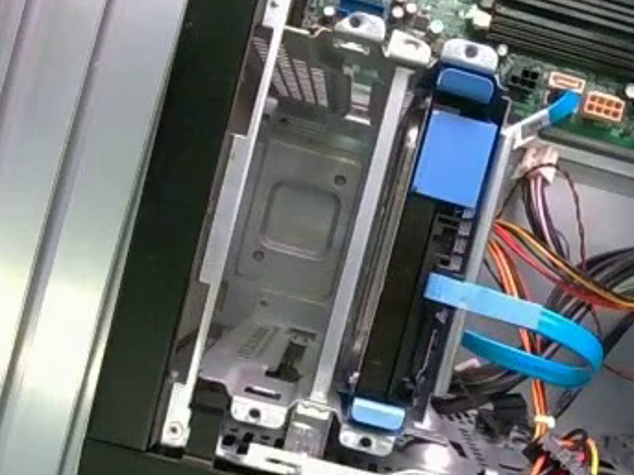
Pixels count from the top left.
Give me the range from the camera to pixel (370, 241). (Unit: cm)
24.3 cm
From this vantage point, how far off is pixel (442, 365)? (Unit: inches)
9.6 in
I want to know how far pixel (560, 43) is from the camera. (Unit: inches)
14.5 in
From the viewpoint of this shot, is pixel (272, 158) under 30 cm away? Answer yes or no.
no
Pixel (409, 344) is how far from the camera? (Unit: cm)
23.8 cm
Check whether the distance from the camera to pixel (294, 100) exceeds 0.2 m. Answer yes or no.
yes
